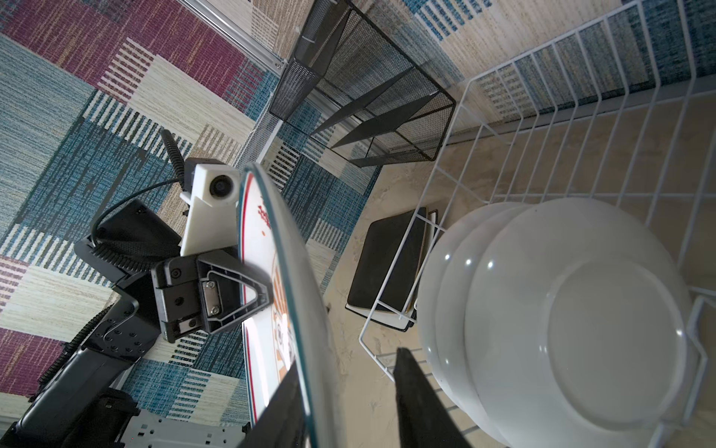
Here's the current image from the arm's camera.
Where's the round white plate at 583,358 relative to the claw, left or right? Right
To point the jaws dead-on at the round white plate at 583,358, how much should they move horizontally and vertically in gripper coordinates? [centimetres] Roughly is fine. 16 cm to the right and 7 cm down
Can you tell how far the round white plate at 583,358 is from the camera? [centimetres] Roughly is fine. About 17 cm
